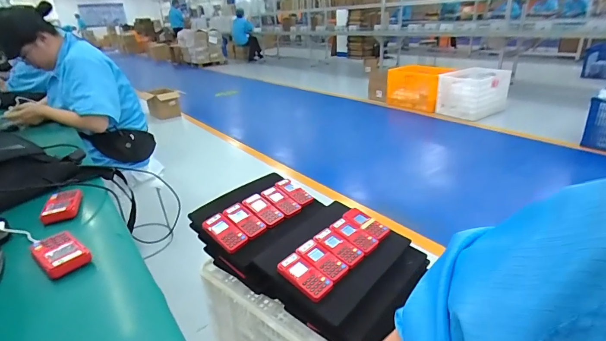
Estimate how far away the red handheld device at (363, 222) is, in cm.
93.1
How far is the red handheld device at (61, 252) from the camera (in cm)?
58.5
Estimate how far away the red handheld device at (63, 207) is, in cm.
74.5
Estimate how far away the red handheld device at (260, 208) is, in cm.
98.1
